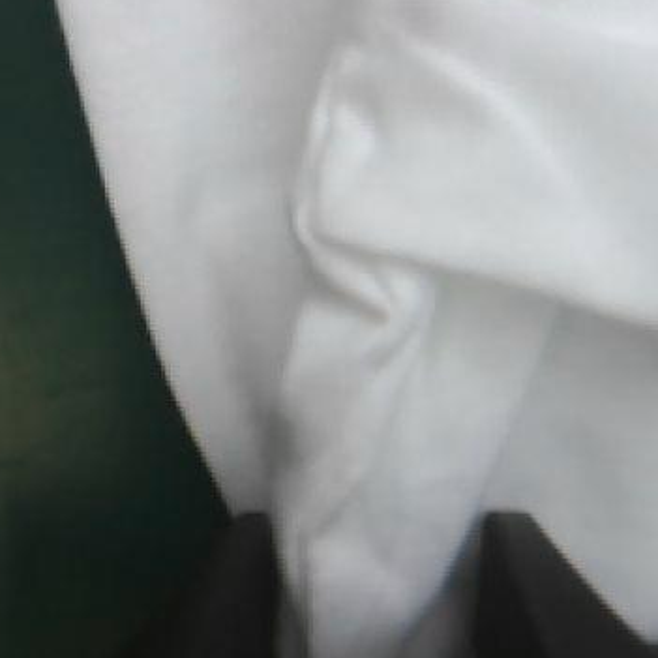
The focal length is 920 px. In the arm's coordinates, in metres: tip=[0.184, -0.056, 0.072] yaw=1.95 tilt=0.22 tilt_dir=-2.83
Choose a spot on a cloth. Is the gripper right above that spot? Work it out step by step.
Cloth: at (587, 229)
Spot straight below the gripper: (394, 575)
Offset right in the image ≈ 0.020 m
Offset up in the image ≈ 0.045 m
Image right, in the arm's axes = (cos(yaw), sin(yaw)) = (cos(1.95), sin(1.95)) = (-0.370, 0.929)
Image up, in the arm's axes = (-sin(yaw), cos(yaw)) = (-0.929, -0.370)
Move = offset right × image right + offset up × image up = 0.020 × (-0.370, 0.929) + 0.045 × (-0.929, -0.370) = (-0.049, 0.002) m
Target = tip + move = (0.184, -0.056) + (-0.049, 0.002) = (0.135, -0.054) m
Distance to move = √((-0.049)² + 0.002²) = 0.049 m
Lined up (within 0.02 m)? 0.049 ≥ 0.02, so no
